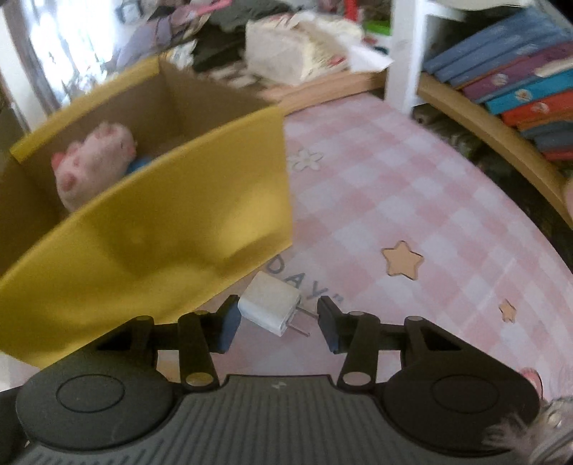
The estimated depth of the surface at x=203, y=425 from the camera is 39 mm.
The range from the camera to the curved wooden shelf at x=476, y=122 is 245 mm.
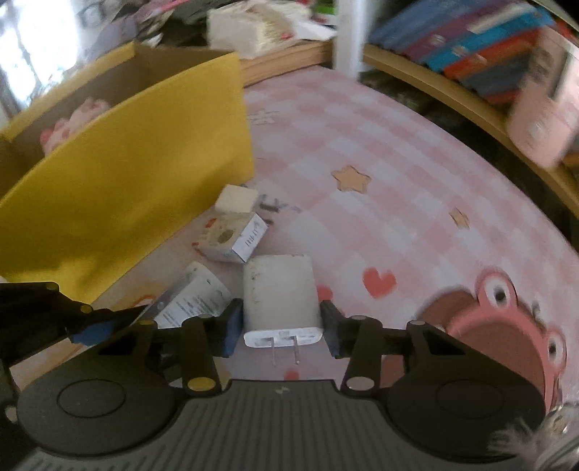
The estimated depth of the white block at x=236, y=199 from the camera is 198 mm.
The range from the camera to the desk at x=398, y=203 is 222 mm.
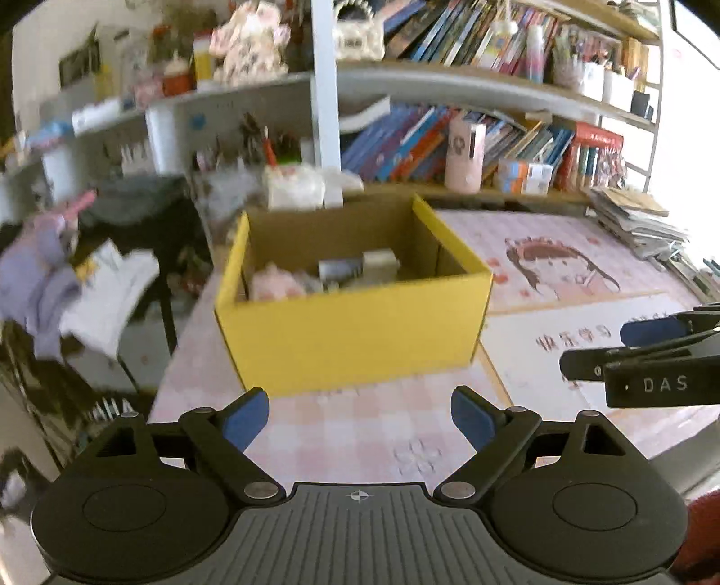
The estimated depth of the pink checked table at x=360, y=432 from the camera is 294 mm.
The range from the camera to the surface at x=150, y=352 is 1012 mm.
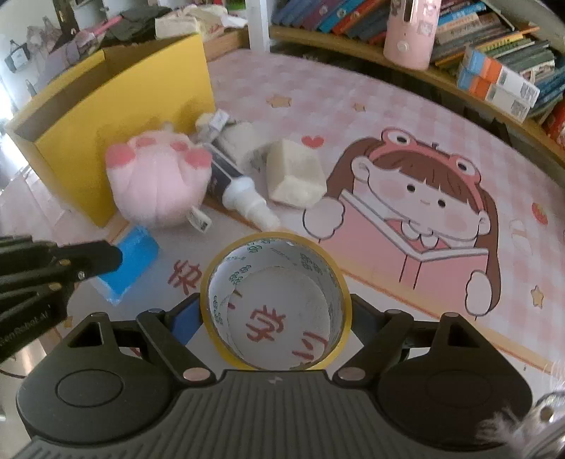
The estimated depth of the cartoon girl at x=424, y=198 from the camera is 235 mm.
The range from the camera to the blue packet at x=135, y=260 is 183 mm.
